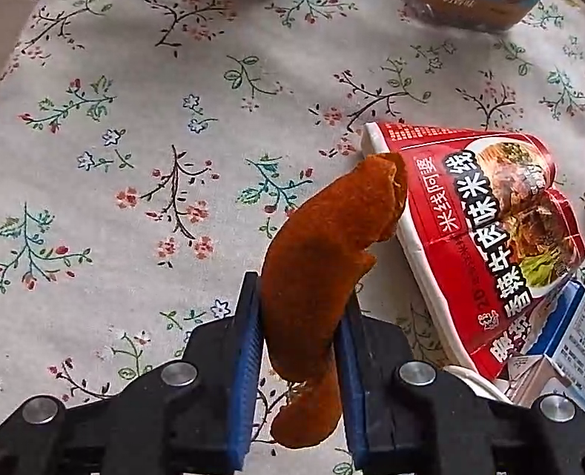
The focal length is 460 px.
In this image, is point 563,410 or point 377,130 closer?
point 563,410

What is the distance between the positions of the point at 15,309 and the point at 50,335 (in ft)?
0.07

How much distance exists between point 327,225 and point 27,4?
64.0cm

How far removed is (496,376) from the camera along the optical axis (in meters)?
0.22

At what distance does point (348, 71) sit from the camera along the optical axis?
0.25 meters

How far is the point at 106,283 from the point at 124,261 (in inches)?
0.54

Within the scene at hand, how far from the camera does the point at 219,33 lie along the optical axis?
0.24 m

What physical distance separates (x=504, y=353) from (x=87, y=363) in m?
0.21

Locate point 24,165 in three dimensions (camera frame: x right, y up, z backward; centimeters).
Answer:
(-13.7, 3.3, -20.4)

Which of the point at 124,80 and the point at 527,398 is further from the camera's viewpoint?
the point at 124,80

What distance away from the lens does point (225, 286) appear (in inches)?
8.45

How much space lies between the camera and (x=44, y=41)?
0.22 metres

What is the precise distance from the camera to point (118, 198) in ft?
0.70

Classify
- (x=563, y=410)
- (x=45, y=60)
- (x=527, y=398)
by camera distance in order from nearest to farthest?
(x=563, y=410) < (x=527, y=398) < (x=45, y=60)

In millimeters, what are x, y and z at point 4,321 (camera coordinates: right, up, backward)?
(-137, -44, -186)

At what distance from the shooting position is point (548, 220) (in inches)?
7.67

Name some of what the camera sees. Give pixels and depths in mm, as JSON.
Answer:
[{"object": "red noodle bag", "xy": [486, 234], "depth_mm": 196}, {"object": "flowered bench", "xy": [130, 101], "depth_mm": 226}, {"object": "blue-and-white carton", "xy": [582, 345], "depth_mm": 227}, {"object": "orange peel", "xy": [330, 256], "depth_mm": 89}]

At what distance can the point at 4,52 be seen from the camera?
1.567 feet
